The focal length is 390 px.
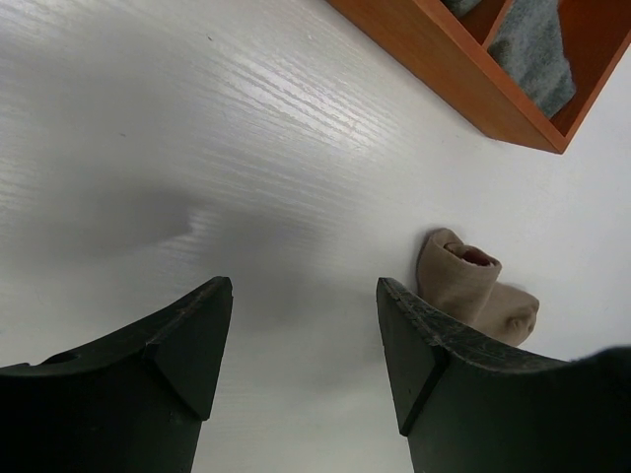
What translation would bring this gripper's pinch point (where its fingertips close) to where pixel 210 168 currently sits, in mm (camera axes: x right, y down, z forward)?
(-40, -47, 15)

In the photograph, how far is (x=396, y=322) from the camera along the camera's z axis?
119 mm

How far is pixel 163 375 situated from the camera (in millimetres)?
86

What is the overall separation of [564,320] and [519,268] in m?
0.139

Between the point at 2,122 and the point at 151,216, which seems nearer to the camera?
the point at 2,122

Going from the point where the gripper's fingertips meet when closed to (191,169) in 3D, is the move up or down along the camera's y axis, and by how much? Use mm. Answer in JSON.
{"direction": "up", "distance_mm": 46}

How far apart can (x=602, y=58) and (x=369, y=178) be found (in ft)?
0.425

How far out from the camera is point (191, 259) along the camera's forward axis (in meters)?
0.176

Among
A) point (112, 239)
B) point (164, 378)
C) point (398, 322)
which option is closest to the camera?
point (164, 378)

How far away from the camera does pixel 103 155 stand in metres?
0.143

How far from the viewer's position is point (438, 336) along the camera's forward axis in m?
0.087

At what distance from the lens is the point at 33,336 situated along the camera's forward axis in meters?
0.156

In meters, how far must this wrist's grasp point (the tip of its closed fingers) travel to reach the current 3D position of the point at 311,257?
0.060

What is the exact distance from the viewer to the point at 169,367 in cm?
9.0

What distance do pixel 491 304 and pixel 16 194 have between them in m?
0.303

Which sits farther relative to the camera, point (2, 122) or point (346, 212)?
point (346, 212)

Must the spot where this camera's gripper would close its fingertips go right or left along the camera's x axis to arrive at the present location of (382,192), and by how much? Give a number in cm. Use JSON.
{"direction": "right", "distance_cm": 4.1}

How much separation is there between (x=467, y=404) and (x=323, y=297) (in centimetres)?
16.2

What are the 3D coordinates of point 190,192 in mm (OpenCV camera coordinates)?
(-54, -21, 164)

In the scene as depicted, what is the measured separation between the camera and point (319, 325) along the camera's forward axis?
233 millimetres

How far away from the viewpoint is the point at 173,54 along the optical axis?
14.1 cm

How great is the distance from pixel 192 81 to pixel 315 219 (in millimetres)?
86

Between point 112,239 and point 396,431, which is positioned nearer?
point 112,239

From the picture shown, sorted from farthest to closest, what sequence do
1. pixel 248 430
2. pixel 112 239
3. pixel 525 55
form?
pixel 248 430 → pixel 525 55 → pixel 112 239

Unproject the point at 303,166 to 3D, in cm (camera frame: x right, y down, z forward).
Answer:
(-0.7, -3.6, 18.4)

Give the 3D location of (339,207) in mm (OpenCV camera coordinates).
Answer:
(11, -18, 204)

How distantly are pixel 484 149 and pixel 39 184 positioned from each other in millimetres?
231
